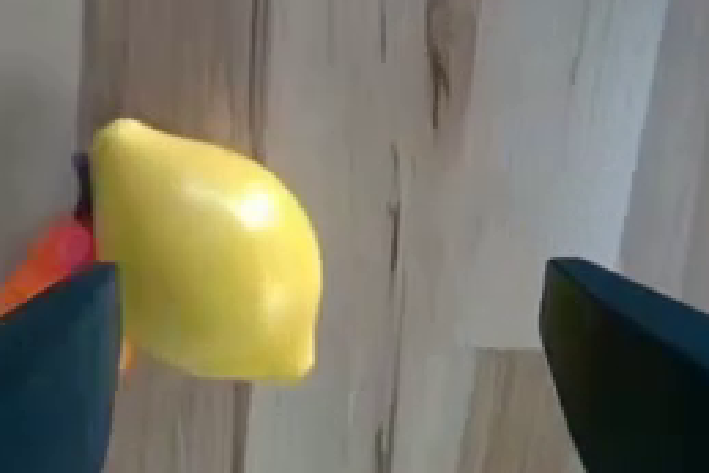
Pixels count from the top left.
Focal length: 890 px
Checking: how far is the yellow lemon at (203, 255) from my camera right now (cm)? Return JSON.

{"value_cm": 16.9}

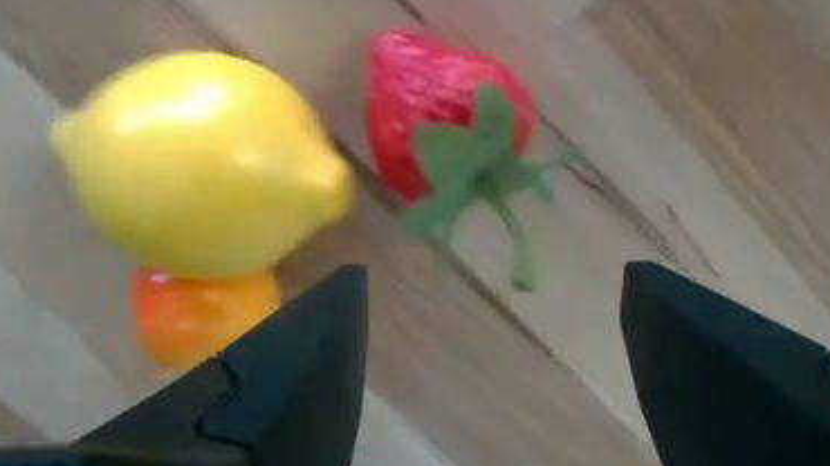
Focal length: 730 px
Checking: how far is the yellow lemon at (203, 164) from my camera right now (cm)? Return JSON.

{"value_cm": 12.7}

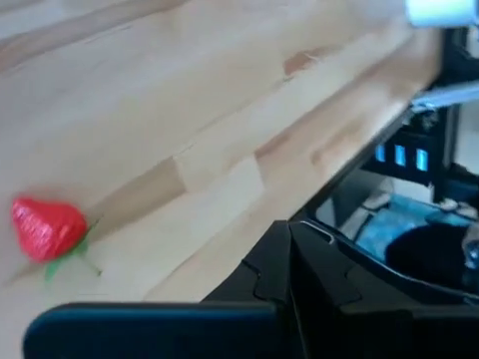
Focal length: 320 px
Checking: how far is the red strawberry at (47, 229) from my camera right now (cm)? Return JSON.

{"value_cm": 15.9}

